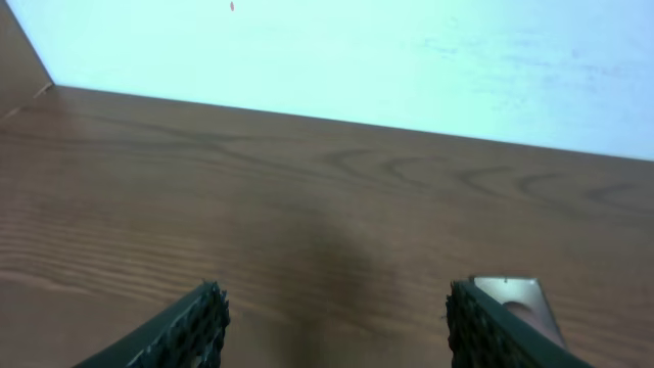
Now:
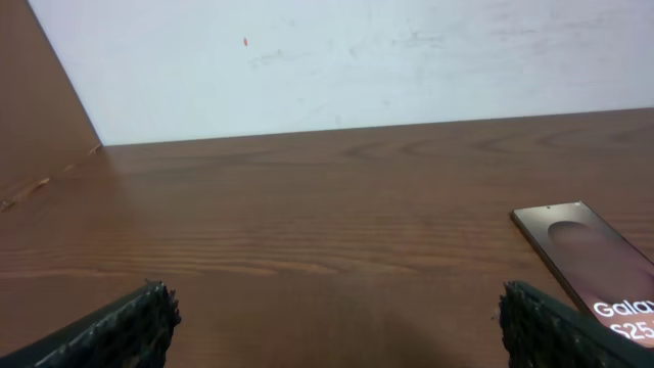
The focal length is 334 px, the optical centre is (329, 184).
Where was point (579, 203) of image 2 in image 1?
[534, 282]
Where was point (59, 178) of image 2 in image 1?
[0, 128]
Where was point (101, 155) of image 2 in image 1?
[52, 100]
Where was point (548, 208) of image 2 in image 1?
[505, 281]
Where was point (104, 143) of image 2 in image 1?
[56, 82]
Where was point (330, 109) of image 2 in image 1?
[318, 98]
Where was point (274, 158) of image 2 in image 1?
[250, 150]
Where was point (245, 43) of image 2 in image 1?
[232, 8]
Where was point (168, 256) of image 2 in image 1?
[129, 272]
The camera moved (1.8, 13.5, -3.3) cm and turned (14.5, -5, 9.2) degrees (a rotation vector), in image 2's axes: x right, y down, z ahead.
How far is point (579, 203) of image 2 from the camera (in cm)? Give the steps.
Same point in image 1: (534, 282)
Lens distortion: small
With the camera's turn undone = (534, 282) rotated by (-14.5, 5, -9.2) degrees = (625, 349)
Parallax in y = 349 - 203 = 146 px
Pixels from centre = 349 - 184 = 165 px
Depth = (focal length × move down - pixels from centre × move ahead) / parallax = (334 × 13.5 - 165 × (-3.3)) / 146 = (4509 - (-544.5)) / 146 = 5053.5 / 146 = 34.6 cm
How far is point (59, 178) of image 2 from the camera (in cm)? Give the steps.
Same point in image 1: (0, 128)
Lens distortion: small
With the camera's turn undone = (0, 128) rotated by (-14.5, 5, -9.2) degrees = (53, 261)
Parallax in y = 261 - 178 = 83 px
Pixels from centre = 261 - 184 = 77 px
Depth = (focal length × move down - pixels from centre × move ahead) / parallax = (334 × 13.5 - 77 × (-3.3)) / 83 = (4509 - (-254.1)) / 83 = 4763.1 / 83 = 57.4 cm
